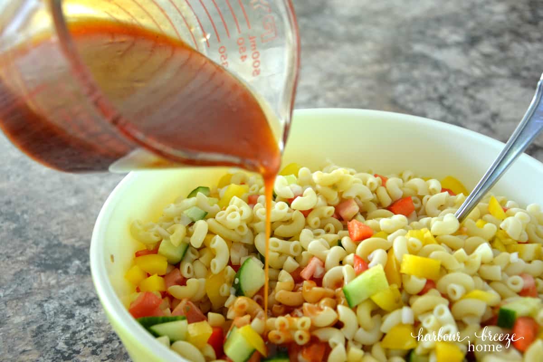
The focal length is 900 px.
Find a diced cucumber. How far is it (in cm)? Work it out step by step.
Location: (158, 320)
Edge pixels: (139, 322), (185, 317)
Size in the image = √((185 - 139)² + (322 - 317)²) = 46 px
Real size ≈ 2.2 cm
Depth = focal length · real size / size in the image = 900 · 2.2 / 46 = 43.0 cm
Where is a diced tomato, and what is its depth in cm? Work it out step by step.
Location: (524, 332)
Edge pixels: (519, 350), (528, 317)
Size in the image = √((528 - 519)² + (350 - 317)²) = 34 px
Real size ≈ 1.5 cm
Depth = focal length · real size / size in the image = 900 · 1.5 / 34 = 39.7 cm
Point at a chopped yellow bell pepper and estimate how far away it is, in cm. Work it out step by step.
Location: (420, 266)
Edge pixels: (401, 263), (439, 270)
Size in the image = √((439 - 401)² + (270 - 263)²) = 39 px
Real size ≈ 1.8 cm
Depth = focal length · real size / size in the image = 900 · 1.8 / 39 = 41.5 cm
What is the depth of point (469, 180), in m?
0.530
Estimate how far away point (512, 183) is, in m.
0.507
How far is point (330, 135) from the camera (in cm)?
54.3
